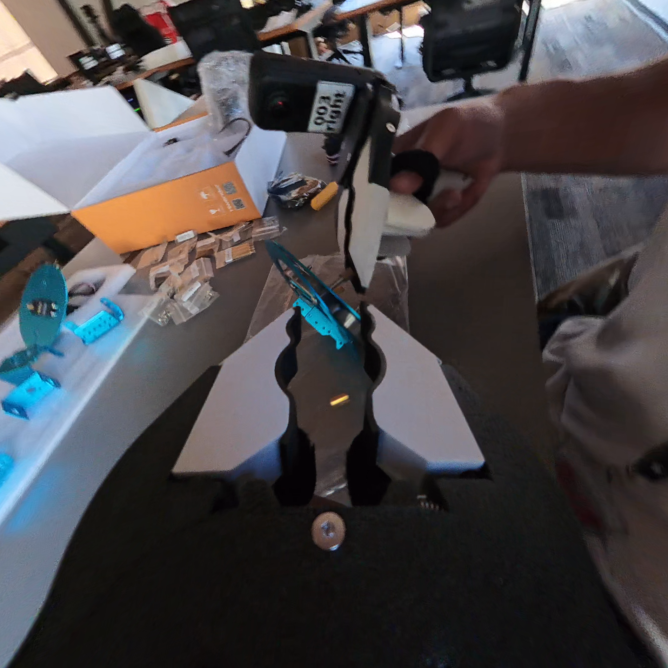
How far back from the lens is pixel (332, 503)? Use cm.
19.9 centimetres
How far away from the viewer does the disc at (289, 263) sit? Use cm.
18.3 centimetres
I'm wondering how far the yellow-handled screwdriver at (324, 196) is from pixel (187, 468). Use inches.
16.9 inches
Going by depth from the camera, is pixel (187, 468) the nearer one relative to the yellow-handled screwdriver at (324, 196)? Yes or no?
yes
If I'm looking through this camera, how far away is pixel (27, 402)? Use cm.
32.7 centimetres
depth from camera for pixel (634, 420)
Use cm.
20.7 centimetres
